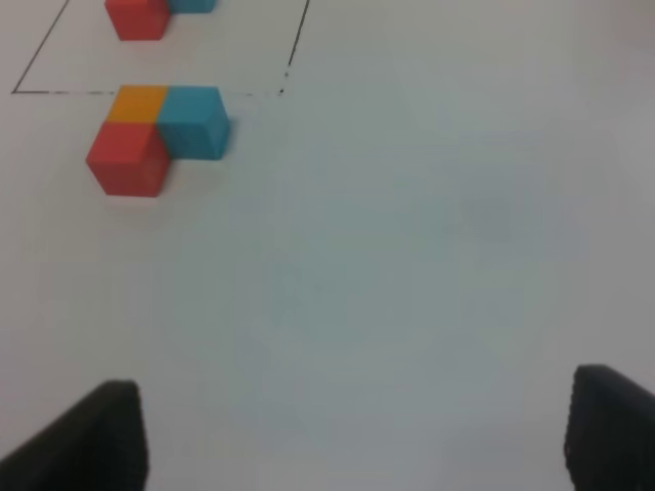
[request] Would the right arm have the shorter reach to the orange block @ (137, 102), if arms stood at the photo's left and right edges?
[reply] no
[request] When the orange block @ (137, 102) is dragged toward the photo's centre, which side of it leads, right or left?
[reply] right
